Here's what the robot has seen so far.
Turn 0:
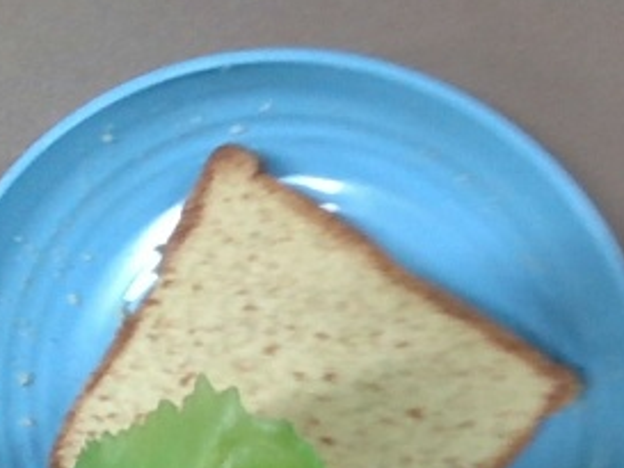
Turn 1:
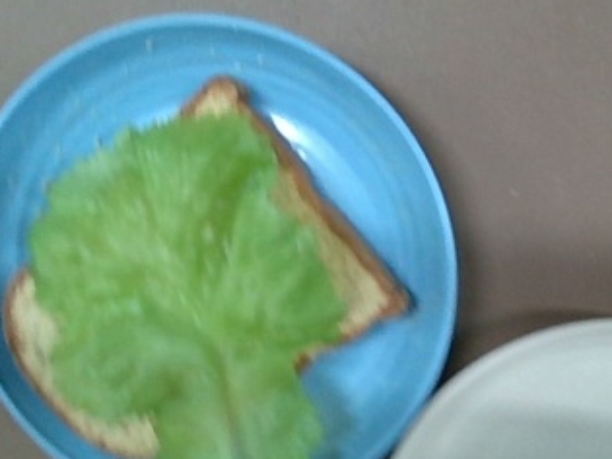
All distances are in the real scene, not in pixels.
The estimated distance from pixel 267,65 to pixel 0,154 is 113 millimetres.
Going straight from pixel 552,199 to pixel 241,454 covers 160 millimetres.
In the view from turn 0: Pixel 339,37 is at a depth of 259 millimetres.
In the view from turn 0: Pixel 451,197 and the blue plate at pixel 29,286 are 122 millimetres apart.
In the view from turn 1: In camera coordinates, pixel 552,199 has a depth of 296 millimetres.
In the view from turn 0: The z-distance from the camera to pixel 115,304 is 258 millimetres.
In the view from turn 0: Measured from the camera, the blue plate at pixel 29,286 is 257 millimetres away.
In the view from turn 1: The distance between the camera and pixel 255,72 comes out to 303 millimetres.
